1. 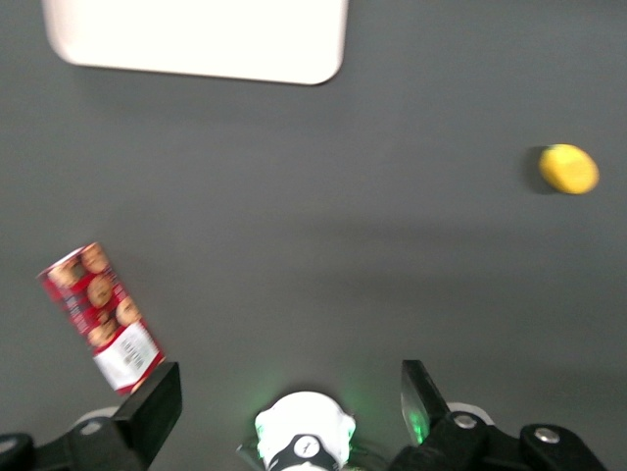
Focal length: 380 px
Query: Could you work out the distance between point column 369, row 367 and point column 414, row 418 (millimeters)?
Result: Around 555 millimetres.
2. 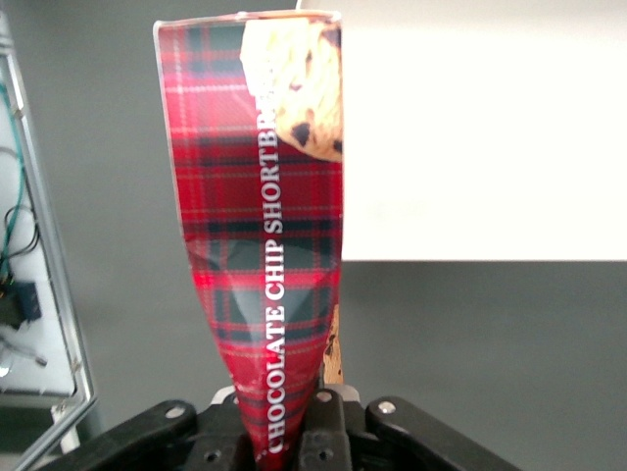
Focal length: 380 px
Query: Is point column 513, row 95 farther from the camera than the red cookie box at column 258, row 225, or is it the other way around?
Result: Point column 513, row 95.
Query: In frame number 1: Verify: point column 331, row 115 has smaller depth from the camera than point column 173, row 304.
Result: Yes.
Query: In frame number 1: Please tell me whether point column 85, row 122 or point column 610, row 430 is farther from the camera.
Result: Point column 610, row 430.
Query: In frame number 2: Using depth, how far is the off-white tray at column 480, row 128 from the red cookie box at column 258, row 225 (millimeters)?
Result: Around 357 millimetres.
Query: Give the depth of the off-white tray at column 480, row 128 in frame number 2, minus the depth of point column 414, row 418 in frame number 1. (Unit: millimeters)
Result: 252 millimetres.
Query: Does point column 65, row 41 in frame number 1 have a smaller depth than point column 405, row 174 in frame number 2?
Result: No.
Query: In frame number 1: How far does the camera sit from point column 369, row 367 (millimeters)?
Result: Around 655 millimetres.
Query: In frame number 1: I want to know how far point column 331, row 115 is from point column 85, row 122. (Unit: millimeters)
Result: Around 340 millimetres.
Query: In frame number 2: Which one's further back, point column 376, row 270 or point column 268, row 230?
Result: Point column 376, row 270.
